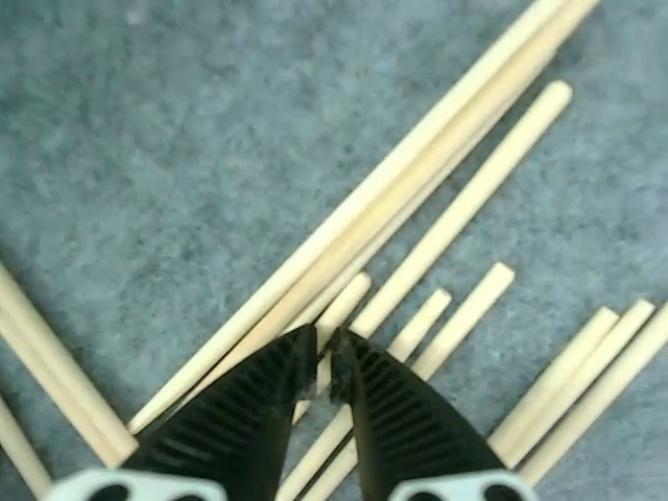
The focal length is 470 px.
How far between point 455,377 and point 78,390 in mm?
104

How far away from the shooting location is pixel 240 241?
116 mm

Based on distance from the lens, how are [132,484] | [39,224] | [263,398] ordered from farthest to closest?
[39,224] → [263,398] → [132,484]

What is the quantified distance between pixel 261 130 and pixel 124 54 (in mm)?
32

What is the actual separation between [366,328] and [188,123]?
0.065m

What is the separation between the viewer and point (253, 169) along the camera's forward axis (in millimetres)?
109

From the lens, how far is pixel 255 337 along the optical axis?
123 millimetres

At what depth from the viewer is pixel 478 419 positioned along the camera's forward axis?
5.35 inches

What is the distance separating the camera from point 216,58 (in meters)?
0.101

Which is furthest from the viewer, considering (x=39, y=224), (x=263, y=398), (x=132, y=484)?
(x=39, y=224)

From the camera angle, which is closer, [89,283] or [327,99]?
[327,99]

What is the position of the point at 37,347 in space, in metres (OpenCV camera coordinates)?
(-0.082, 0.025, 0.125)

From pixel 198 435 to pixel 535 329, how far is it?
0.284 ft

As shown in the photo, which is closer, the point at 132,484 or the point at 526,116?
the point at 132,484

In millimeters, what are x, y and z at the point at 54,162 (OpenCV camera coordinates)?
(-68, -21, 111)

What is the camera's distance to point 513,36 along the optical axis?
0.310 feet

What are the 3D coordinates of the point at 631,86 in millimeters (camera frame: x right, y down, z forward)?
(60, -35, 99)

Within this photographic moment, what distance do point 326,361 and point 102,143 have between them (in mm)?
76

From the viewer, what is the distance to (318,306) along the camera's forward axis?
12.0 cm

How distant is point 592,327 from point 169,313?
0.109m

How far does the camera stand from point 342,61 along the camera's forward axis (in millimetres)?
100

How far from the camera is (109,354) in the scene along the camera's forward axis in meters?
0.131
